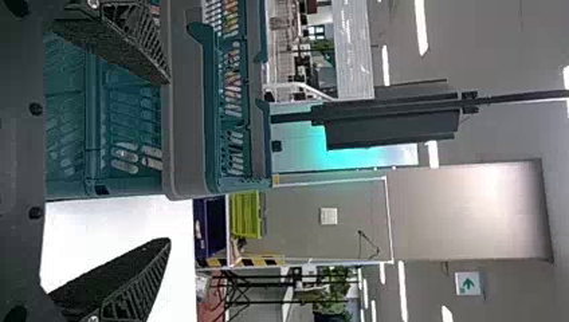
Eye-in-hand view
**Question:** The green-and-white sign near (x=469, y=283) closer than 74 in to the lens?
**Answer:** Nope

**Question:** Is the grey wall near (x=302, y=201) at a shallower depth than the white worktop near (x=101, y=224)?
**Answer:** Nope

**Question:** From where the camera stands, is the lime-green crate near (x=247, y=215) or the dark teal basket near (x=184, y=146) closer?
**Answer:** The dark teal basket

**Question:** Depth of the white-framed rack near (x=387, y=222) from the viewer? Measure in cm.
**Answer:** Approximately 216.4 cm

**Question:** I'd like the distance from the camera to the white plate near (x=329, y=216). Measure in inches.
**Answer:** Approximately 89.0 in

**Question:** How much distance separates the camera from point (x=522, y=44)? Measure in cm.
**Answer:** Approximately 227.0 cm

